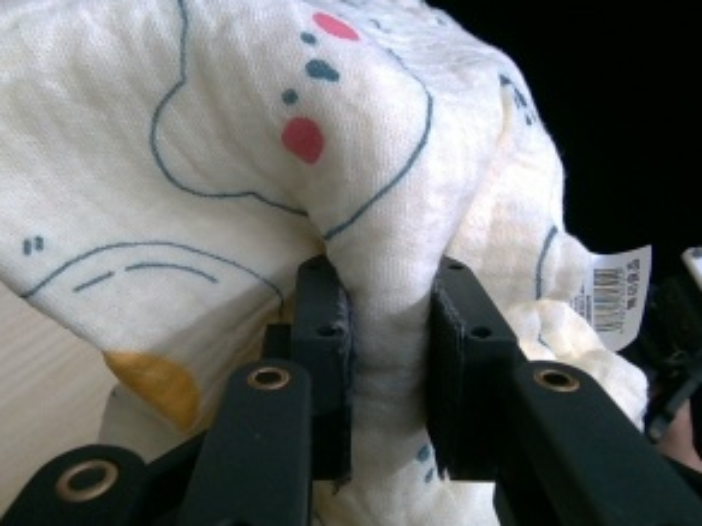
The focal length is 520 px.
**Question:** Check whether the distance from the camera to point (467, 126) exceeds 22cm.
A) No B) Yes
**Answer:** A

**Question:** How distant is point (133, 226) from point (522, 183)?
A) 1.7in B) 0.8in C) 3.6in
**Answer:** C

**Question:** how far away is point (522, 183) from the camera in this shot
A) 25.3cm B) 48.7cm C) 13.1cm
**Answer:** C

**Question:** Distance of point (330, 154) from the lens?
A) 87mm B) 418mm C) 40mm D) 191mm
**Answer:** A

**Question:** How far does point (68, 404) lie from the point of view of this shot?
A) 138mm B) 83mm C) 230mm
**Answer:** C

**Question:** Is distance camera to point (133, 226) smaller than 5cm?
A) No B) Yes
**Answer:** A

